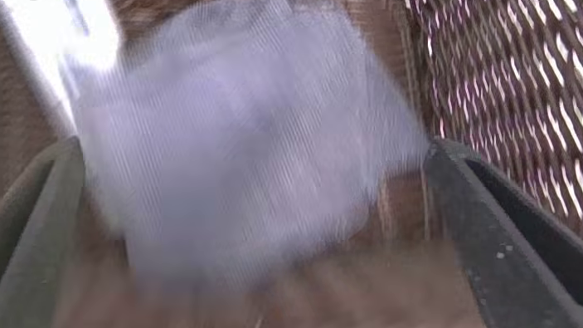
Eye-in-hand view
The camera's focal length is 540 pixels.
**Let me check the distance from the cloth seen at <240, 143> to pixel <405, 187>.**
Approximately 8.6 cm.

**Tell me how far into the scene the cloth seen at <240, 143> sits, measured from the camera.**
Approximately 27.4 cm.

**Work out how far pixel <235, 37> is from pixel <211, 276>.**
Approximately 12.5 cm.

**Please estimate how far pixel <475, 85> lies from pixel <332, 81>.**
Approximately 6.8 cm.

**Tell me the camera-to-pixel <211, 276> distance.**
Approximately 25.5 cm.

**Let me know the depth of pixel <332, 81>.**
Approximately 28.6 cm.

